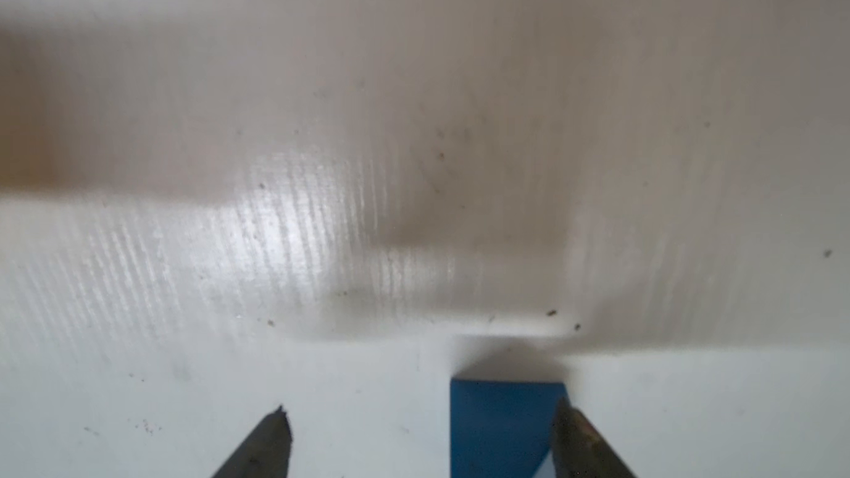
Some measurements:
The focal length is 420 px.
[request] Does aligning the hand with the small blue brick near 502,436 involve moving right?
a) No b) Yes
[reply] b
